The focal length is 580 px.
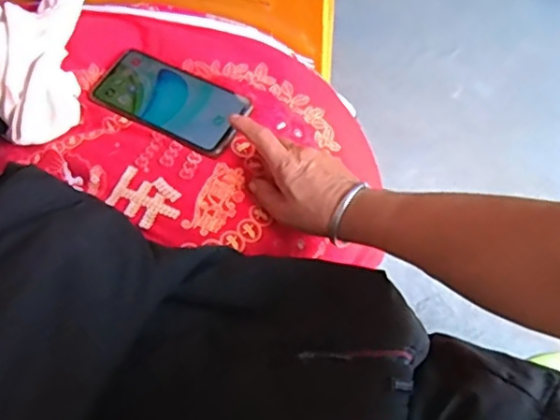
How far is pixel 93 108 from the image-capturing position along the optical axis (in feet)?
1.978

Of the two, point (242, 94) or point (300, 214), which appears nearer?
point (300, 214)

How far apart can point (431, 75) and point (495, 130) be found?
201mm

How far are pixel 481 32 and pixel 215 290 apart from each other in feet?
3.998

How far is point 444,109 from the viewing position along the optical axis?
4.252ft

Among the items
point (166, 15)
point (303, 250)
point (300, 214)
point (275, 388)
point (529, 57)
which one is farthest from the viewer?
point (529, 57)

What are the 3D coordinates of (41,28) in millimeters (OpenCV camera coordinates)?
(-253, -192, 618)

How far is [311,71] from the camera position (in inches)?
24.33

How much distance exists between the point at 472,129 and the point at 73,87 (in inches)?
35.81

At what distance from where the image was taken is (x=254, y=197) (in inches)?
21.72

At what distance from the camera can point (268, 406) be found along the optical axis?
417mm

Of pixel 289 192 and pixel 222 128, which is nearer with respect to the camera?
pixel 289 192

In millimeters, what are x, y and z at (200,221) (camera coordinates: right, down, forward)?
(-72, 10, 527)

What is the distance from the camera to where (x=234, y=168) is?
22.00 inches

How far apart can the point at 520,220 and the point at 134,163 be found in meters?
0.348

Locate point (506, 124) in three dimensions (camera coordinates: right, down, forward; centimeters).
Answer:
(47.7, -17.9, 126.5)

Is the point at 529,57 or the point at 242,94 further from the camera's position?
the point at 529,57

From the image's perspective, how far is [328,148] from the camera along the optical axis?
59.1cm

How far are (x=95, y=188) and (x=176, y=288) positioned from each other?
0.159m

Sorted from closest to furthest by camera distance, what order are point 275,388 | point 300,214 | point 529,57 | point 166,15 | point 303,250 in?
1. point 275,388
2. point 300,214
3. point 303,250
4. point 166,15
5. point 529,57

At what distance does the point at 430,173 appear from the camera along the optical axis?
48.01 inches

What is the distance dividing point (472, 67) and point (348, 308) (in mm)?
1074

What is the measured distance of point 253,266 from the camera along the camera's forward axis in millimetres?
474
